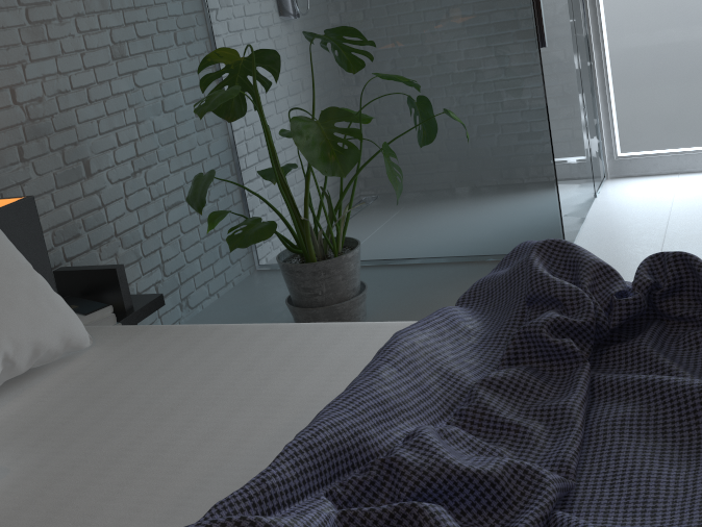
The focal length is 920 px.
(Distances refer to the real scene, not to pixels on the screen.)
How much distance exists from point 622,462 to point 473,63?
247 centimetres

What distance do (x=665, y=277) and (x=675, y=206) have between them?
2585 millimetres

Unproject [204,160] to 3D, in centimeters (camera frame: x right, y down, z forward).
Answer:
(-61, -43, 384)

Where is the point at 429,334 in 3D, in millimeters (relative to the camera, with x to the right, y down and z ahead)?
(134, 120, 1588)

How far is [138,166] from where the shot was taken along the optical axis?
3430 mm

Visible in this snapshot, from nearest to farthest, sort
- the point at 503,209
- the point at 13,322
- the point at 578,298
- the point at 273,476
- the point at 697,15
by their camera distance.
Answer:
the point at 273,476 → the point at 578,298 → the point at 13,322 → the point at 503,209 → the point at 697,15

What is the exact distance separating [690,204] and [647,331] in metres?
2.67

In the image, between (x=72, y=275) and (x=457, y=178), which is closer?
(x=72, y=275)

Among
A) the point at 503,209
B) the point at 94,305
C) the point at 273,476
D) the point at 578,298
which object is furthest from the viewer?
the point at 503,209

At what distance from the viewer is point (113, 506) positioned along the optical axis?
155 cm

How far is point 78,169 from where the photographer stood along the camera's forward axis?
3136mm

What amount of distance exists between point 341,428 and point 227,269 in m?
2.80

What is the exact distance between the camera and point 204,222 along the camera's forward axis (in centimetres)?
383

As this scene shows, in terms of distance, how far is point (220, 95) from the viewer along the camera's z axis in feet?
9.36

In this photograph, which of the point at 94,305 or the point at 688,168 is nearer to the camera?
the point at 94,305

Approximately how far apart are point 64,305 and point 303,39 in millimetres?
1897

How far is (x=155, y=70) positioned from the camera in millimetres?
3538

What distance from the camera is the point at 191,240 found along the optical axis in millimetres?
3737

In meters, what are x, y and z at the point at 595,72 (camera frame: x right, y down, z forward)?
(1.22, -0.95, 4.47)

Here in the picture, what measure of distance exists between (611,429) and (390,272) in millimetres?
2523

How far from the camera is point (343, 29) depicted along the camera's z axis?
311 cm

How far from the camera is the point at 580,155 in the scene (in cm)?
404

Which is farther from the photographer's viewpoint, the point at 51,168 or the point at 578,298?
the point at 51,168
